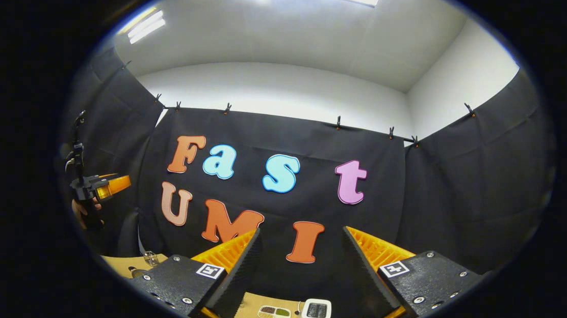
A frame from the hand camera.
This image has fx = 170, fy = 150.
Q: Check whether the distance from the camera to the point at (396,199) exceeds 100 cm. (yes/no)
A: no
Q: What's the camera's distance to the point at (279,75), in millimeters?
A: about 1631 mm
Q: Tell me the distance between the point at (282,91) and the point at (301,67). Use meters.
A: about 0.480 m
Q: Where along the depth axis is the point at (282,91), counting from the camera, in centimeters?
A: about 157.1 cm
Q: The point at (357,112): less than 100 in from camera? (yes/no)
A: yes
